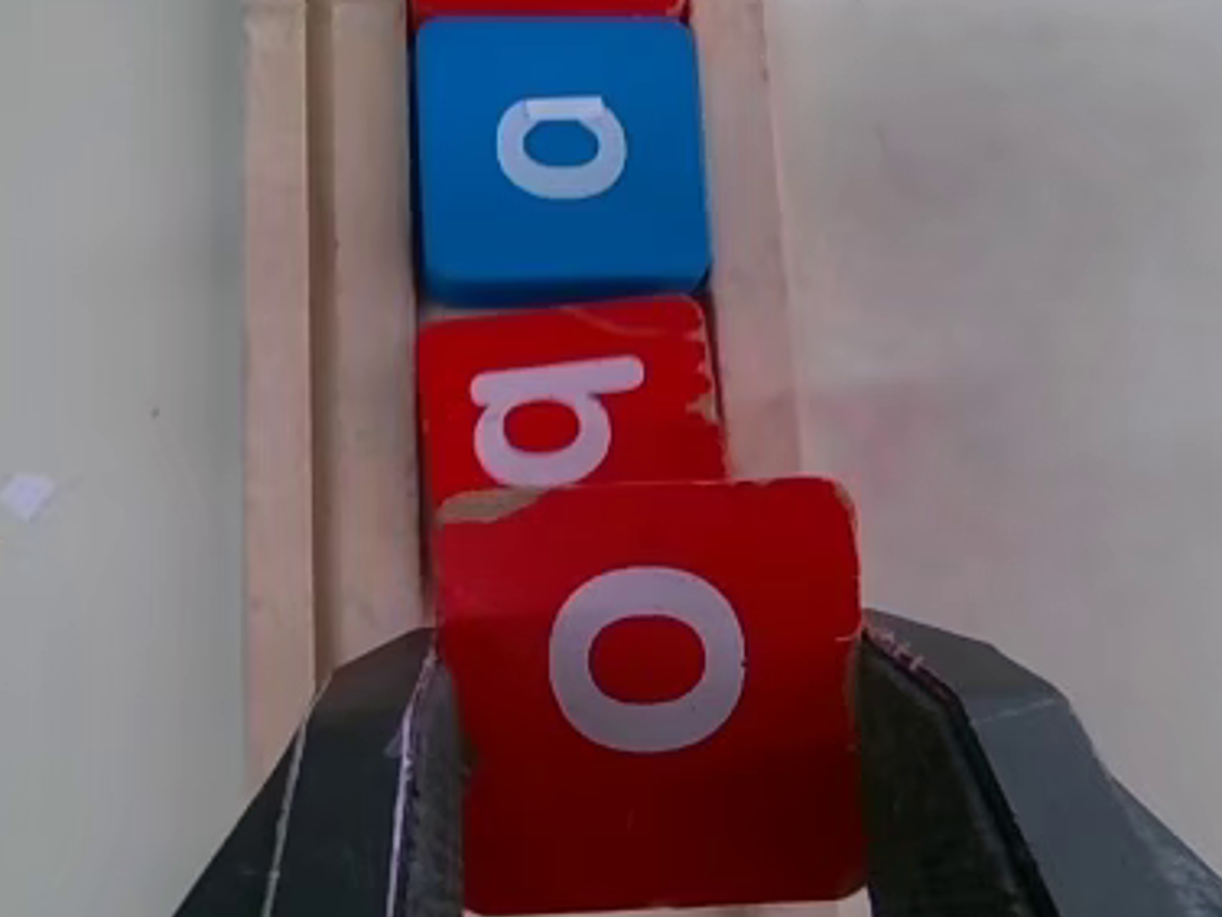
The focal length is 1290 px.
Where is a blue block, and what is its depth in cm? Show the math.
Pixel: (560, 121)
Opposite edges: (417, 164), (700, 164)
Apparent span = 700 - 417 = 283 px
True span ≈ 3.0 cm
Distance = focal length × true span / apparent span = 1290 × 3.0 / 283 = 13.7 cm
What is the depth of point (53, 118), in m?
0.141
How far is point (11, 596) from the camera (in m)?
0.132
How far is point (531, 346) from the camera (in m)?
0.131
